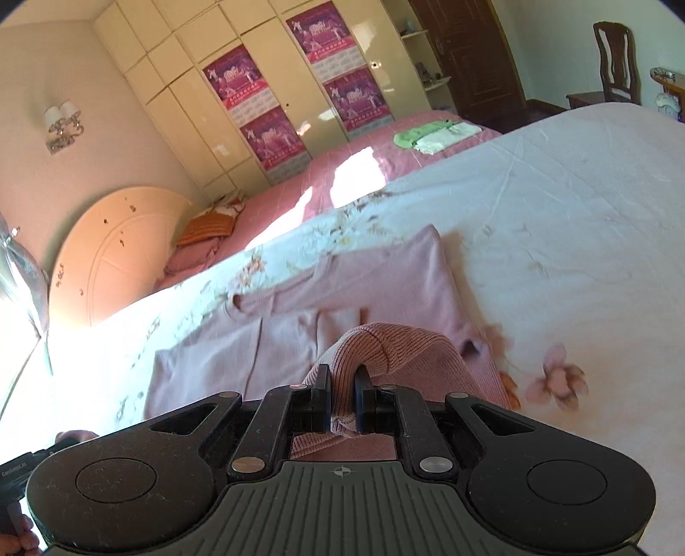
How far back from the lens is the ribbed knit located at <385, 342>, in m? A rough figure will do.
The ribbed knit located at <385, 342> sits about 0.14 m away.
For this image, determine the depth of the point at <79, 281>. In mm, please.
I'd say 1159 mm.
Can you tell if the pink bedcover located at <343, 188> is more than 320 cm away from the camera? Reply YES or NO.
NO
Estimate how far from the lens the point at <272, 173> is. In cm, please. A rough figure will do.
I'd say 257 cm.
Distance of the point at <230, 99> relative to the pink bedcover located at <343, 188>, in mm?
It's about 1630 mm.
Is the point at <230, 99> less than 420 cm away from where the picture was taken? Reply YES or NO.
YES
